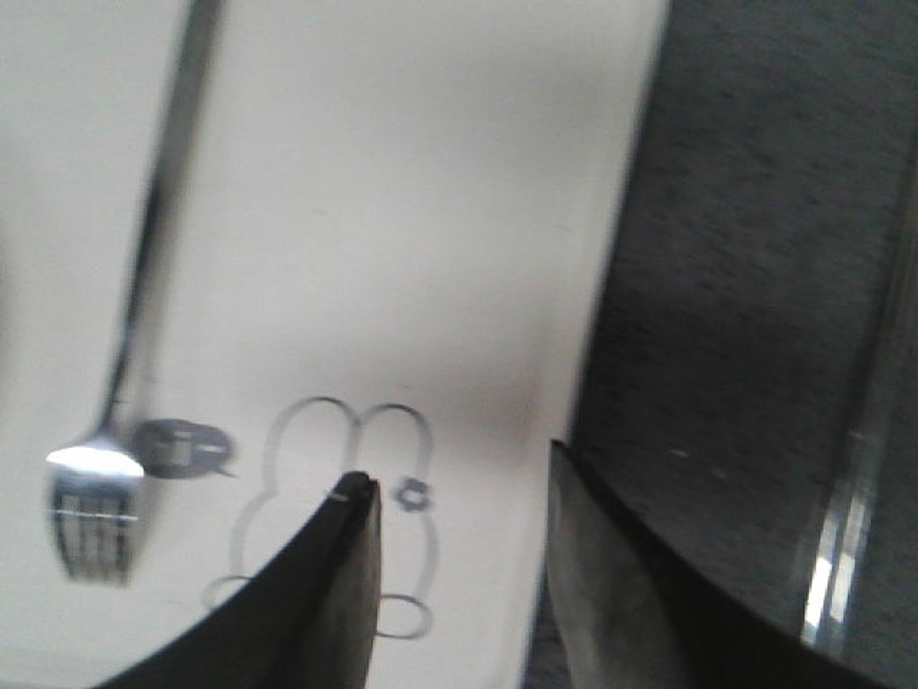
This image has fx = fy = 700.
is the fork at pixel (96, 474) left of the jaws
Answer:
Yes
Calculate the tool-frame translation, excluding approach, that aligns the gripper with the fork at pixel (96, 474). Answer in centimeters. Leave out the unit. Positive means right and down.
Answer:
(-10, 4)
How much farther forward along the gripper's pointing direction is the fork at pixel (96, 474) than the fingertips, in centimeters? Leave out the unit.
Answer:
7
